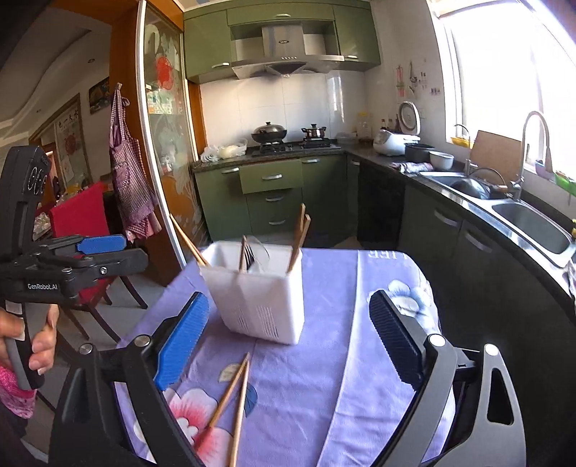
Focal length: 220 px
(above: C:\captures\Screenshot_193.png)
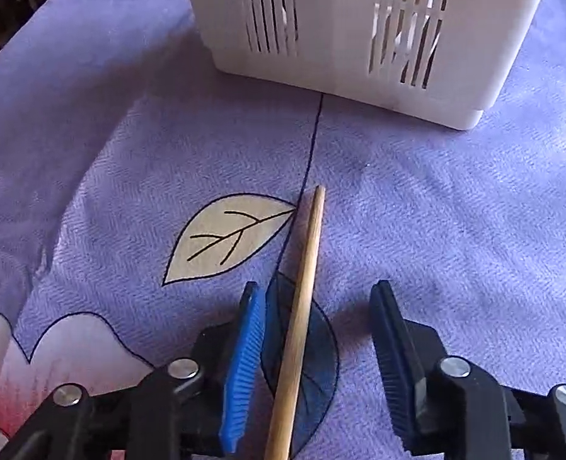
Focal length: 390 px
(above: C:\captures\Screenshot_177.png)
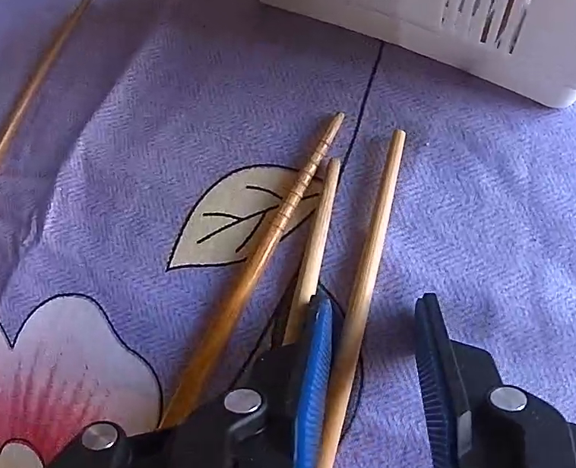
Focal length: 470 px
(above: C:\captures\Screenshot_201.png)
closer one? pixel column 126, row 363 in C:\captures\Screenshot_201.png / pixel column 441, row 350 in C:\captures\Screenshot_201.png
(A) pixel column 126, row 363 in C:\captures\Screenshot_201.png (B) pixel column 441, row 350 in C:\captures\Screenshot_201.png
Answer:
B
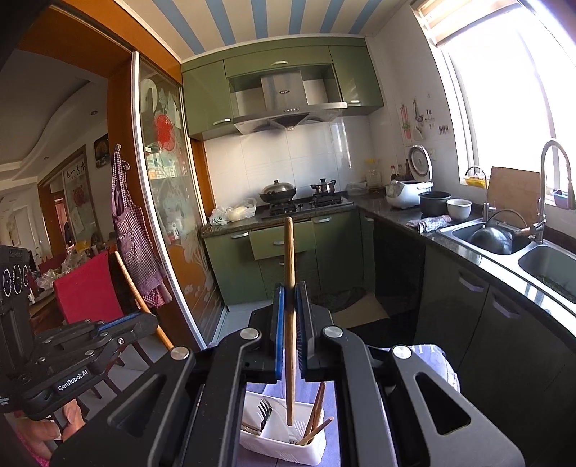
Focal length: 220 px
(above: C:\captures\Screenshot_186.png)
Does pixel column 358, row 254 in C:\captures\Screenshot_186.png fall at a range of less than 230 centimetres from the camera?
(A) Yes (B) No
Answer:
A
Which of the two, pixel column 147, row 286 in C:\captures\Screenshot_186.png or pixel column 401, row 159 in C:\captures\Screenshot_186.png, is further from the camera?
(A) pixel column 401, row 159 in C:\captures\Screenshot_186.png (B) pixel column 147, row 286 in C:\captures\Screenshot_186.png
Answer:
A
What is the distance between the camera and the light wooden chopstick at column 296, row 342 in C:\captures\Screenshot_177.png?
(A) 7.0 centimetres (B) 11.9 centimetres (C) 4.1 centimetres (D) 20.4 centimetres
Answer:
B
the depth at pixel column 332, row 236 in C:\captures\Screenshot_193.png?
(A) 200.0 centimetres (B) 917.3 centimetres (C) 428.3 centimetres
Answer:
A
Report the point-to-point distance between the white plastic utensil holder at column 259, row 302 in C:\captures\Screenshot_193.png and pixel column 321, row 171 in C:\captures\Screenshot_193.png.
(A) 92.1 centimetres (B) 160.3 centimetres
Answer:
B
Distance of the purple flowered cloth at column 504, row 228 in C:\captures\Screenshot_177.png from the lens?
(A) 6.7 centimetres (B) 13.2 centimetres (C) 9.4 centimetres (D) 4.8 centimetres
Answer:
B
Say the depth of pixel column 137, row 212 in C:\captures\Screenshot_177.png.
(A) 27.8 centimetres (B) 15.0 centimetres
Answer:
B
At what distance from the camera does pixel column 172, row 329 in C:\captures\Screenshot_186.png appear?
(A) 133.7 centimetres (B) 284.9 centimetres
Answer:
A
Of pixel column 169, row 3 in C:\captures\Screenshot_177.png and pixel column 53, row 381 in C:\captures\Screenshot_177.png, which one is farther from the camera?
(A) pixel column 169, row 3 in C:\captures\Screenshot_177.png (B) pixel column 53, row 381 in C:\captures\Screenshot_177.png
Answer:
A
